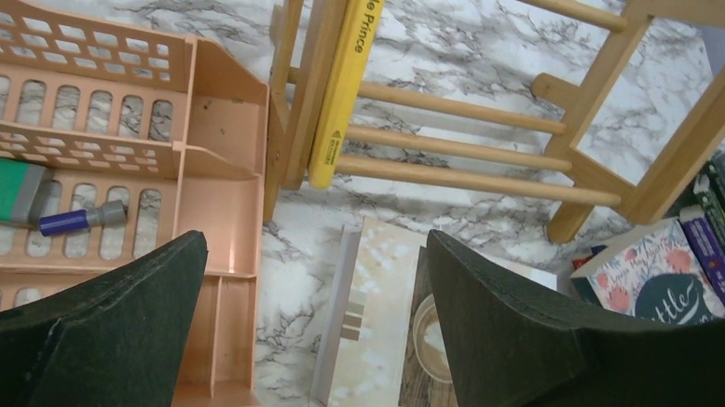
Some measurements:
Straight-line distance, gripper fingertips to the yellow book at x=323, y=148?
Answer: 3.7 inches
